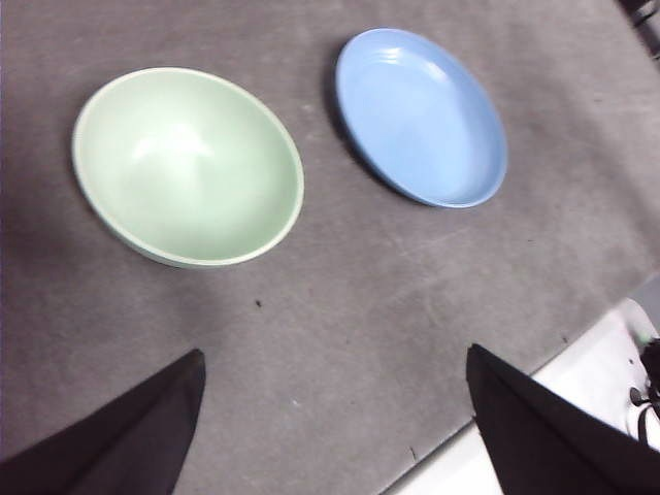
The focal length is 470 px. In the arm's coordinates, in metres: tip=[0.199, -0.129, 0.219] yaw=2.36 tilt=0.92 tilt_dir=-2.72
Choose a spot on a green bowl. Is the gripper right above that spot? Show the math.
Green bowl: pixel (187, 165)
Spot straight below the gripper: (198, 437)
Gap right in the picture ≈ -0.036 m
Gap up in the picture ≈ 0.177 m
Picture right, in the arm's axes = (cos(yaw), sin(yaw)) = (cos(2.36), sin(2.36)) = (-0.710, 0.704)
Picture up, in the arm's axes = (-sin(yaw), cos(yaw)) = (-0.704, -0.710)
Move = gap right · picture right + gap up · picture up = -0.036 · (-0.710, 0.704) + 0.177 · (-0.704, -0.710) = (-0.099, -0.151) m
Target = tip + move = (0.199, -0.129) + (-0.099, -0.151) = (0.100, -0.280) m
Length of the move = √((-0.099)² + (-0.151)²) = 0.181 m
Lined up (within 0.02 m)? 0.181 ≥ 0.02, so no
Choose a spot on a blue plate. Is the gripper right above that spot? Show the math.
Blue plate: pixel (420, 118)
Spot straight below the gripper: (198, 437)
Gap right in the picture ≈ 0.178 m
Gap up in the picture ≈ 0.310 m
Picture right, in the arm's axes = (cos(yaw), sin(yaw)) = (cos(2.36), sin(2.36)) = (-0.710, 0.704)
Picture up, in the arm's axes = (-sin(yaw), cos(yaw)) = (-0.704, -0.710)
Move = gap right · picture right + gap up · picture up = 0.178 · (-0.710, 0.704) + 0.310 · (-0.704, -0.710) = (-0.345, -0.095) m
Target = tip + move = (0.199, -0.129) + (-0.345, -0.095) = (-0.146, -0.224) m
Length of the move = √((-0.345)² + (-0.095)²) = 0.358 m
Lined up (within 0.02 m)? 0.358 ≥ 0.02, so no
